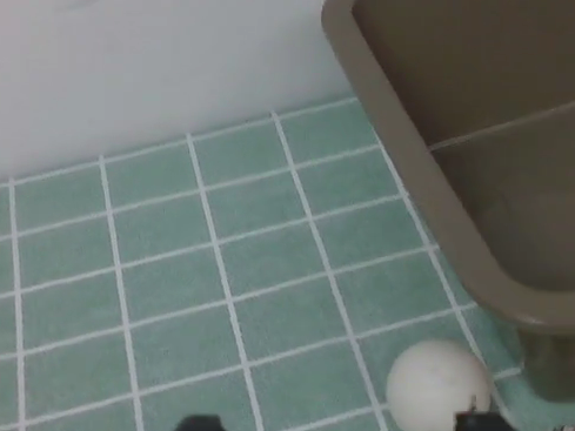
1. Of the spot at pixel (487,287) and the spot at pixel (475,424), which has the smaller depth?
spot at pixel (475,424)
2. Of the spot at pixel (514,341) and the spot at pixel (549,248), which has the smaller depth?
spot at pixel (514,341)
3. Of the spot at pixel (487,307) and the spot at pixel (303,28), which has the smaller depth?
spot at pixel (487,307)
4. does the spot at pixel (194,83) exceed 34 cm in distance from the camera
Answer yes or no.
Yes
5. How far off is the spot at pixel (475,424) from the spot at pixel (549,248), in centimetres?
38.4
